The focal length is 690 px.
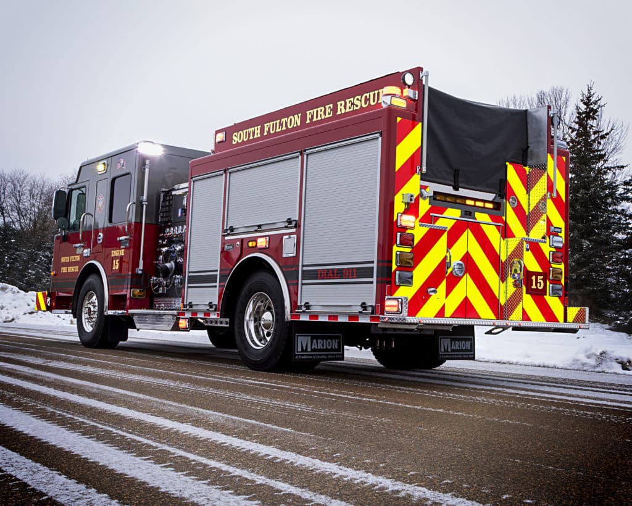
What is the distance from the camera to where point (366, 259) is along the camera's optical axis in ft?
22.9

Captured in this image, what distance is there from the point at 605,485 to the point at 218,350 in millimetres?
9773

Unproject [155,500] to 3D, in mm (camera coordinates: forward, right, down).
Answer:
(2711, -633, 979)

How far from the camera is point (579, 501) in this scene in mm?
2803

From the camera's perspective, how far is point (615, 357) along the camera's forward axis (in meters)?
9.74

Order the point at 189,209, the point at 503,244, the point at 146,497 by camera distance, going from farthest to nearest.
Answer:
the point at 189,209
the point at 503,244
the point at 146,497

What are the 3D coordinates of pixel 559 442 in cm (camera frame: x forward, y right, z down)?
(403, 143, 111)

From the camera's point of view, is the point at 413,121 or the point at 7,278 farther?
the point at 7,278

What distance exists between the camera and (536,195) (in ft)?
26.5

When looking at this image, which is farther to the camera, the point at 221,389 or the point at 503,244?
the point at 503,244

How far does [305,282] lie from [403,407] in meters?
2.60

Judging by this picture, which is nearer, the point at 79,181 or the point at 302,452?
the point at 302,452

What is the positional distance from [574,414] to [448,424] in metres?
1.20

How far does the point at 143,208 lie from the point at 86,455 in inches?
315

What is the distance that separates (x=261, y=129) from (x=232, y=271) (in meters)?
1.87

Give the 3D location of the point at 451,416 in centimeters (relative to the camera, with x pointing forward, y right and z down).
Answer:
(491, 97, 117)

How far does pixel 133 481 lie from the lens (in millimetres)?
2963

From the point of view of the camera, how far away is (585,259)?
87.0ft

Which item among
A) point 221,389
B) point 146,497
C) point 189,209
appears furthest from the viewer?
point 189,209

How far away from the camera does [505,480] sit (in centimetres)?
312

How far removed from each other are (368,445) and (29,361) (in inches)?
229

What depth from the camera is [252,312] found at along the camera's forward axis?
8.44 meters

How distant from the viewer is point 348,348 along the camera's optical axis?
1320 cm
